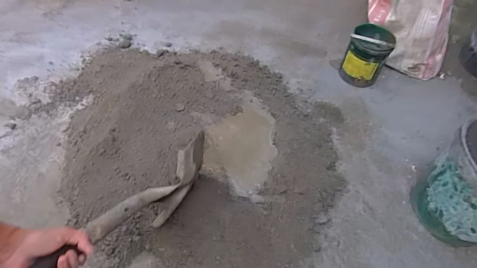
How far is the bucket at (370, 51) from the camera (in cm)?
134.0
